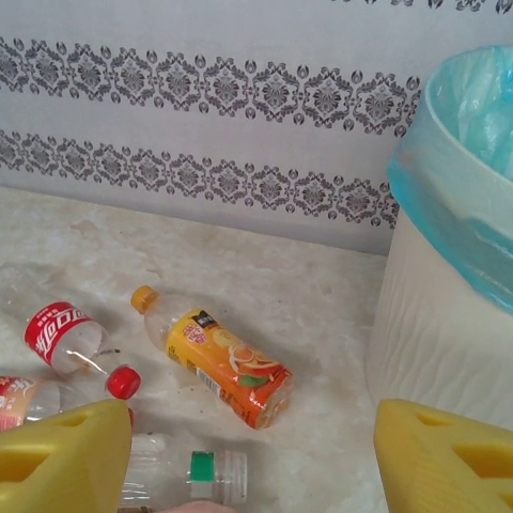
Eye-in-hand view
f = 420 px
Q: If the photo were cut along a vertical line running between the glossy red cap at 124,382 and the orange bottle at 252,382, which piece would hold the glossy red cap at 124,382, the left or right one?
A) right B) left
A: B
Q: To move the glossy red cap at 124,382 onto the spot of the orange bottle at 252,382 by the shortest path, which way does it go in the image, left or right?
A) left B) right
A: B
